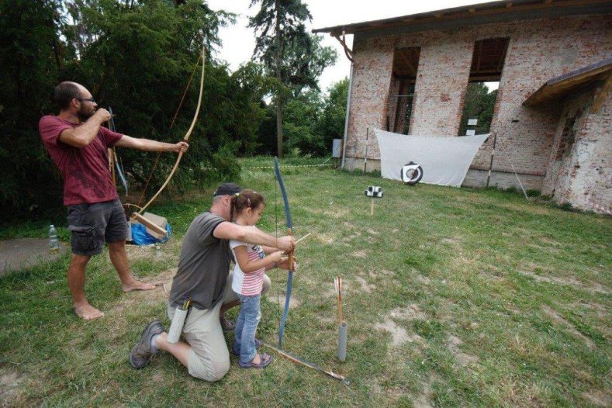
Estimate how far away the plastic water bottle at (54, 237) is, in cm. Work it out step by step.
Endpoints: (52, 224), (54, 253)
Real size ~ 36.7 cm
Apparent size = sqrt((54 - 52)**2 + (253 - 224)**2) = 29 px
Focal length ~ 280 px
Depth = focal length * real size / apparent size = 280 * 36.7 / 29 = 354.3 cm
